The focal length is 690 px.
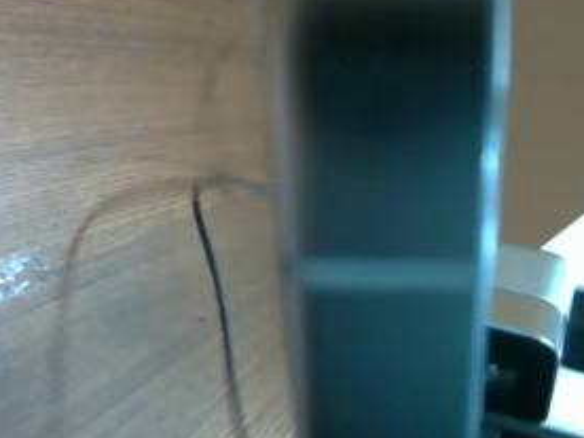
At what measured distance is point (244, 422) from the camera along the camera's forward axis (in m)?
0.489

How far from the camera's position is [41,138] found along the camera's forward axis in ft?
1.158

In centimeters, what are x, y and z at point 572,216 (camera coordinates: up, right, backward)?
(0.2, 40.3, -93.8)

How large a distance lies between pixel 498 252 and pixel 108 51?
318 mm

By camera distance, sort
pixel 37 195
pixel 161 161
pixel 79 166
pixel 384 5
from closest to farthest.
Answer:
1. pixel 384 5
2. pixel 37 195
3. pixel 79 166
4. pixel 161 161

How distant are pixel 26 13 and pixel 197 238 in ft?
0.566

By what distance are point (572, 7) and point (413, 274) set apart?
94.4 centimetres

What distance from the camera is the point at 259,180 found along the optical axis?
55.3cm

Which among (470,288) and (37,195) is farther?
(37,195)

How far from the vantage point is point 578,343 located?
0.452ft

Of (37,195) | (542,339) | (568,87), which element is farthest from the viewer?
(568,87)

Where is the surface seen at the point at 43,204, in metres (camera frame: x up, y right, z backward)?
(0.008, -0.116, -0.349)

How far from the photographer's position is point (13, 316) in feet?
1.068

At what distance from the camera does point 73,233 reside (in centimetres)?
36.4

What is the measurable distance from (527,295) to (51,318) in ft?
0.868

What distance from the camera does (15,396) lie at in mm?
322

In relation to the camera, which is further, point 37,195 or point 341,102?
point 37,195

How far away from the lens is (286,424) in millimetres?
543

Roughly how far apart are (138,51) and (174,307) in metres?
0.156

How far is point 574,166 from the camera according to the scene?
923 millimetres

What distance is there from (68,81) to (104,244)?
8.7cm

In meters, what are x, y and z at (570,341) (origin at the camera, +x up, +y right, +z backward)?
(-0.026, 0.059, -0.138)
